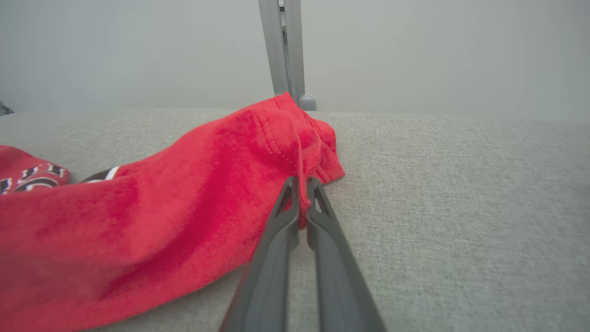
> Give me the range from the camera to pixel column 362, row 216.
[a] 11.1 inches
[b] 5.7 inches
[c] 7.9 inches
[d] 4.0 inches
[b]
> how far pixel column 214, row 44 from pixel column 64, row 157
[a] 30.1 inches
[b] 14.8 inches
[b]
> From where this photo was taken, how far away is pixel column 359, row 108?
[a] 4.5 inches
[b] 21.5 inches
[c] 47.0 inches
[d] 9.8 inches
[b]
> Along the optical axis, what's the offset from pixel column 435, row 245 to pixel column 304, row 15?
[a] 11.9 inches
[b] 5.2 inches
[c] 7.9 inches
[d] 18.0 inches
[a]
> Tell me the distance from the camera to pixel column 64, row 157.
[a] 15.3 inches
[b] 4.9 inches
[c] 2.8 inches
[d] 8.7 inches
[d]
> how far between pixel column 435, row 245 and pixel column 182, row 129
[a] 6.3 inches
[b] 9.7 inches
[b]
> Please report the distance between the lens and pixel column 182, row 129.
[a] 4.9 inches
[b] 9.6 inches
[b]
